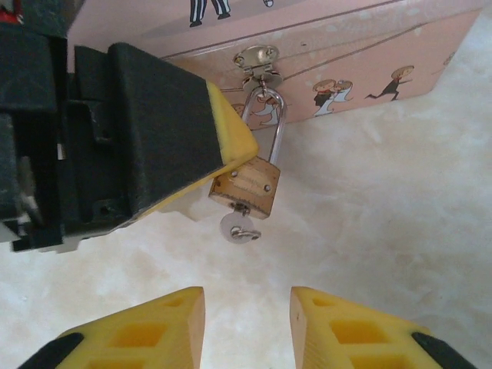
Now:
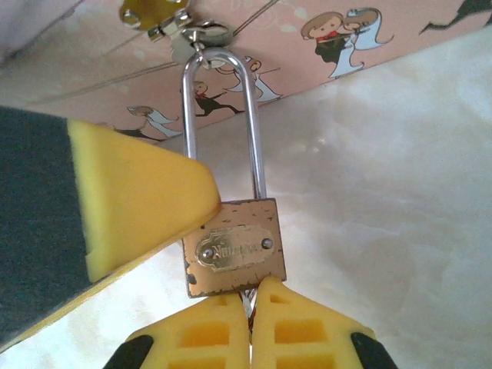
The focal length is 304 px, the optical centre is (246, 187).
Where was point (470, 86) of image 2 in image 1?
[369, 124]
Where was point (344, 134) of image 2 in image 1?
[304, 142]
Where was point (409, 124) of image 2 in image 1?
[340, 140]
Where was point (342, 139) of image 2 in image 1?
[303, 145]
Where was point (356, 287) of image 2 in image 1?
[312, 229]
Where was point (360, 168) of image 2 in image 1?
[314, 162]
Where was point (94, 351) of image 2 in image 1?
[84, 307]
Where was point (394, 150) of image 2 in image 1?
[333, 153]
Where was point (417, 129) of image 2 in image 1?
[344, 142]
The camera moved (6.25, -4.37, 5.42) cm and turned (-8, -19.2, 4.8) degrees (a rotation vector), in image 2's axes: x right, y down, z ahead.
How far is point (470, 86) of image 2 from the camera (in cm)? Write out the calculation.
In image 1: (369, 124)
Lens distortion: small
Corrected for the turn = (369, 124) rotated by (8, 19.2, -4.8) degrees = (513, 38)
Parallax in y = 38 - 86 = -48 px
Pixels from centre = 38 - 187 = -149 px
Depth = (focal length · move down - pixels from centre · move ahead) / parallax = (304 · (-4.37) - (-149) · 5.42) / (-48) = (-1328.48 - (-807.58)) / (-48) = -520.9 / (-48) = 10.9 cm
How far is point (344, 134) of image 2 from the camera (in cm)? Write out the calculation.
In image 1: (304, 142)
Lens distortion: small
Corrected for the turn = (304, 142) rotated by (8, 19.2, -4.8) degrees = (419, 77)
Parallax in x = 419 - 344 = 75 px
Pixels from centre = 419 - 246 = 173 px
Depth = (focal length · move right - pixels from centre · move ahead) / parallax = (304 · 6.25 - 173 · 5.42) / 75 = (1900 - 937.66) / 75 = 962.34 / 75 = 12.8 cm
